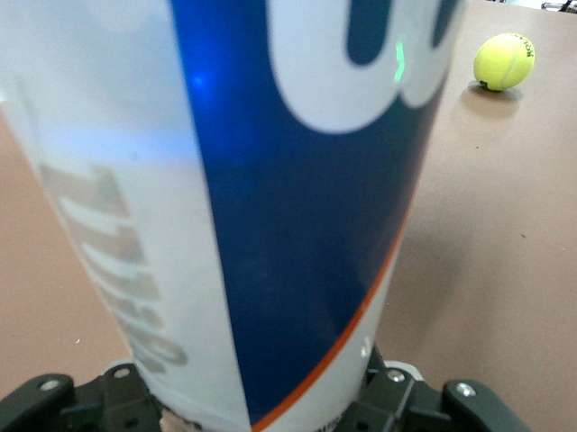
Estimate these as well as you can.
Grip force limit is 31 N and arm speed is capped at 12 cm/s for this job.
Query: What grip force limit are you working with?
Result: 31 N
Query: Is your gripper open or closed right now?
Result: Open, with the fingers apart around the container.
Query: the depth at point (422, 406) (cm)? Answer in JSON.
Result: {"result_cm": 10.2}
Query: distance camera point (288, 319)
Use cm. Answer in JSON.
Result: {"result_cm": 6.2}
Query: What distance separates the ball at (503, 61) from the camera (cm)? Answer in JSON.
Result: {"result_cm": 42.4}
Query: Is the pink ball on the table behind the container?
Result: There's a ball, but it's yellow-green, not pink.
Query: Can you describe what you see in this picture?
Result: A large white and blue container with an orange stripe stands close to the camera between black gripper fingers, with a tennis ball on the brownish surface behind it.
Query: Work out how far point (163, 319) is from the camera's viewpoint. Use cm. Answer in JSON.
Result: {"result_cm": 6.6}
